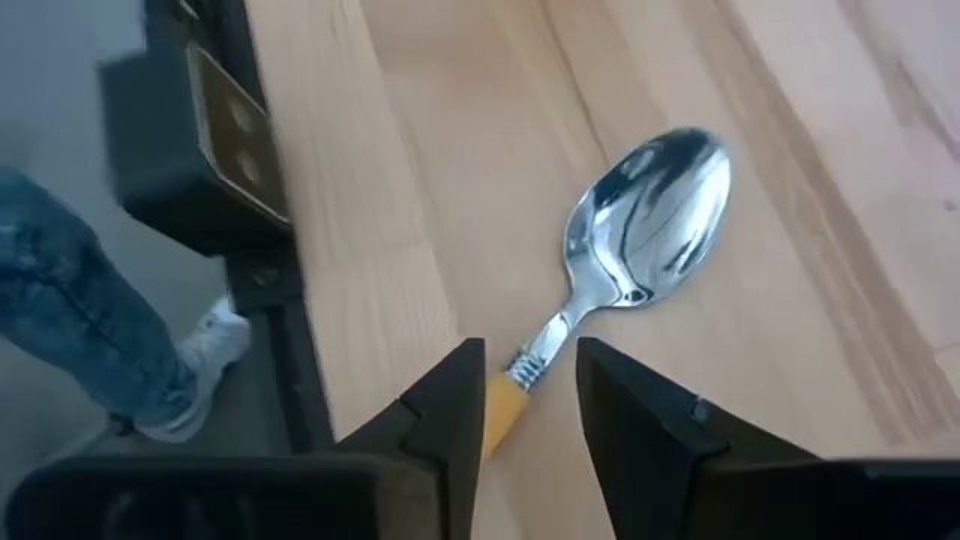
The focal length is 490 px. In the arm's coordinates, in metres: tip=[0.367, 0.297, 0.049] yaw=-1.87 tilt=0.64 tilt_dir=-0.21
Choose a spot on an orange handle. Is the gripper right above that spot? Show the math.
Orange handle: pixel (507, 398)
Going straight down, the gripper lands at: (529, 365)
Error right in the picture ≈ -0.007 m
Error up in the picture ≈ -0.011 m
Picture right, in the arm's axes = (cos(yaw), sin(yaw)) = (cos(-1.87), sin(-1.87)) = (-0.295, -0.956)
Picture up, in the arm's axes = (-sin(yaw), cos(yaw)) = (0.956, -0.295)
Move = error right * picture right + error up * picture up = -0.007 * (-0.295, -0.956) + (-0.011) * (0.956, -0.295) = (-0.008, 0.010) m
New position = tip + move = (0.367, 0.297) + (-0.008, 0.010) = (0.359, 0.307) m
Length of the move = sqrt((-0.008)^2 + 0.010^2) = 0.013 m
Lined up (within 0.02 m)? 0.013 < 0.02, so yes
